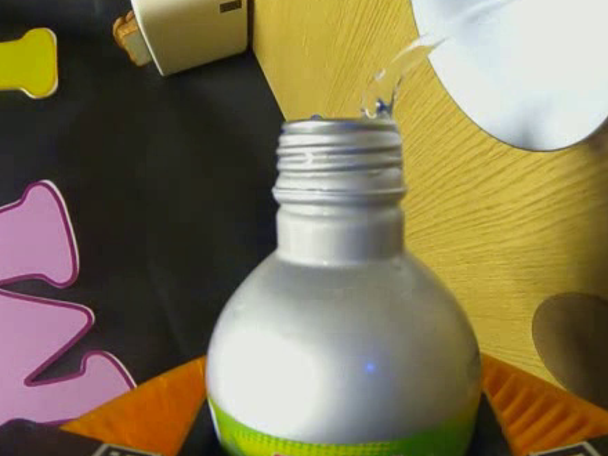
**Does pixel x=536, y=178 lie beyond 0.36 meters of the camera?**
no

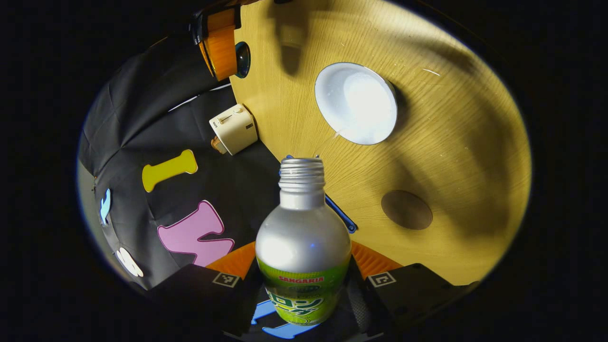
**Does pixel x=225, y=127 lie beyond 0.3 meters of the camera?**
yes

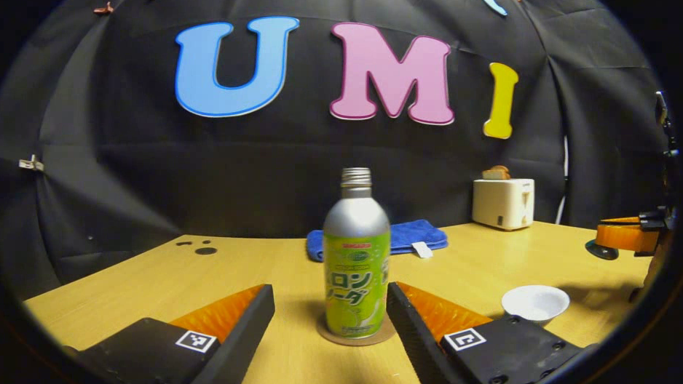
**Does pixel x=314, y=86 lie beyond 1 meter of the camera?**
no

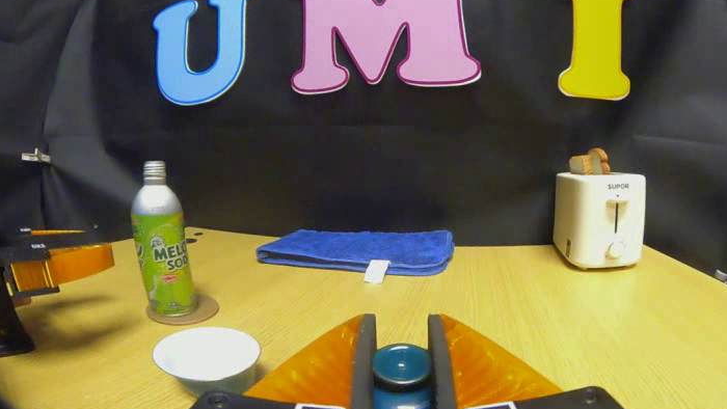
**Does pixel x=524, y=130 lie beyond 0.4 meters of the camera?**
yes

